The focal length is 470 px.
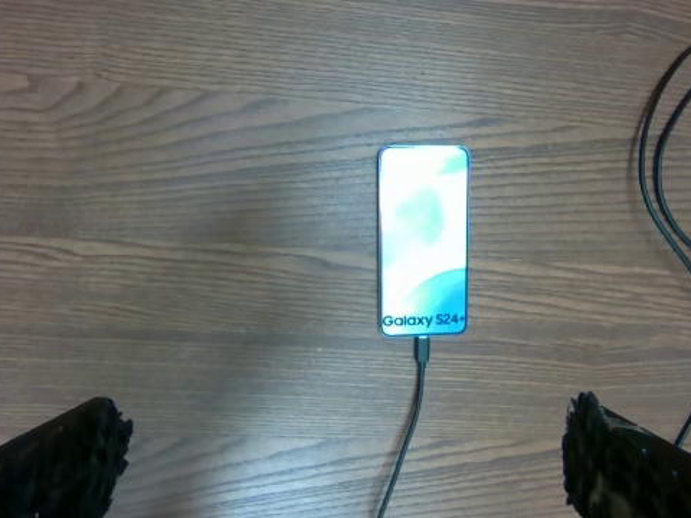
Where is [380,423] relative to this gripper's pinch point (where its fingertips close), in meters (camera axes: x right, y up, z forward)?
(0.031, -0.110, 0.313)

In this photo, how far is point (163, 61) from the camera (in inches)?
14.39

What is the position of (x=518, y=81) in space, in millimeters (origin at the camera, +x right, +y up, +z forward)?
(147, 151, 394)

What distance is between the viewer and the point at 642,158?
40.9 centimetres

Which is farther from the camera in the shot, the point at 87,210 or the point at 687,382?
the point at 687,382

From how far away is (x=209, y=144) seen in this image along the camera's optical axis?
0.374 meters

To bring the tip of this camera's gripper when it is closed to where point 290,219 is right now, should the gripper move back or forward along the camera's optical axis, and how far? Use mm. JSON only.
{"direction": "forward", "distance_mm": 290}

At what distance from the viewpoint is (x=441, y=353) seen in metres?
0.408

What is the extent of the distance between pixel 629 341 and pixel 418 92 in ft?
0.973

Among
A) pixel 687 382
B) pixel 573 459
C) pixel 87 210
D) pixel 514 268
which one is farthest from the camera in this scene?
pixel 687 382

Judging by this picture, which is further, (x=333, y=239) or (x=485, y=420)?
(x=485, y=420)

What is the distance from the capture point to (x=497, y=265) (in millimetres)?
406

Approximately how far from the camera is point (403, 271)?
39.0cm

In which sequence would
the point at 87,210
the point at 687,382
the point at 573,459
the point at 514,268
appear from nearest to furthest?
the point at 573,459 < the point at 87,210 < the point at 514,268 < the point at 687,382

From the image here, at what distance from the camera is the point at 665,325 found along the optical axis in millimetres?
427

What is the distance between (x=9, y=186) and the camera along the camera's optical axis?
1.190ft

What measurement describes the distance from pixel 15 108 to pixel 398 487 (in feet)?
1.449

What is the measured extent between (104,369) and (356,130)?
0.930 ft

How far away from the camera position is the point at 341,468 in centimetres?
40.8

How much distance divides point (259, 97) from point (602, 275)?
336 millimetres

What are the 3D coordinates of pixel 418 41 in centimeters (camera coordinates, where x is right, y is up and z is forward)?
(6.0, 17.9, 38.3)

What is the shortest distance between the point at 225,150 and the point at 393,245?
15.6cm

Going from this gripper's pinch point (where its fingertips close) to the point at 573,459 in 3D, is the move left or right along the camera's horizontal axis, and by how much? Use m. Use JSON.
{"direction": "right", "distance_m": 0.048}

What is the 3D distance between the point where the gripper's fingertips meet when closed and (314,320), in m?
0.301

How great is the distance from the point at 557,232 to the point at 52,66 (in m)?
0.433

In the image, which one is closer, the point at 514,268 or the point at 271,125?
the point at 271,125

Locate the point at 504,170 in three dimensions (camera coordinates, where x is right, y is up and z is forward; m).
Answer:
(0.136, 0.076, 0.399)
